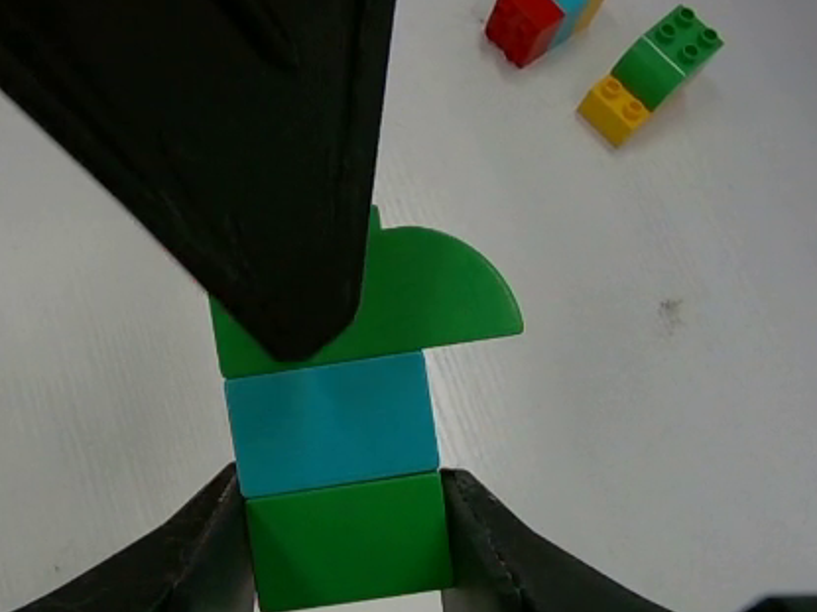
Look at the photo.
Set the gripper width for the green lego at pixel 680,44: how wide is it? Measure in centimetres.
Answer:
3.1
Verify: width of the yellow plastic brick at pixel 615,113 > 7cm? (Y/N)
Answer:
N
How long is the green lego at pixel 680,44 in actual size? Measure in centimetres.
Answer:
5.1
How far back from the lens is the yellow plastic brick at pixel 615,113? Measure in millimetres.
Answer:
403
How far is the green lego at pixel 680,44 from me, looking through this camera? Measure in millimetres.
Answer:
396
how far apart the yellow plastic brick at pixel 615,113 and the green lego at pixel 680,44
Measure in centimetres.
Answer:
4.6
